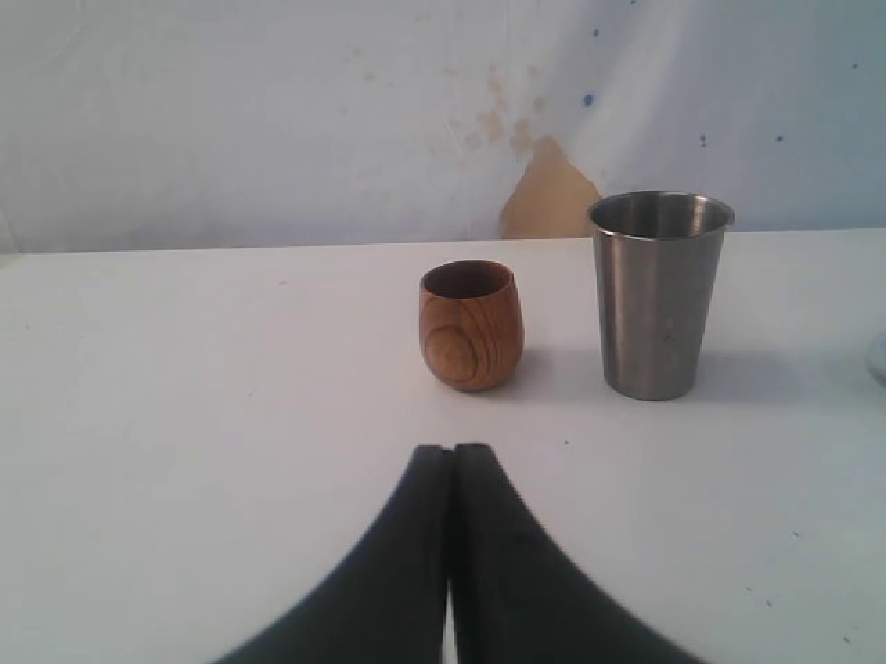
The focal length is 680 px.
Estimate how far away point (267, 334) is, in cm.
58.8
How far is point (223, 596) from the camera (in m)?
0.34
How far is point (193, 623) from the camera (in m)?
0.33
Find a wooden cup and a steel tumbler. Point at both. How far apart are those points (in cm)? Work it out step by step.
Wooden cup: at (471, 324), depth ~ 44.3 cm
Steel tumbler: at (661, 295), depth ~ 40.8 cm
Gap in the image plane ~ 11.3 cm
Depth gap = 44.3 - 40.8 = 3.5 cm
Distance = sqrt(gap in the image plane**2 + depth gap**2) = sqrt(11.3**2 + 3.5**2) = 11.8 cm
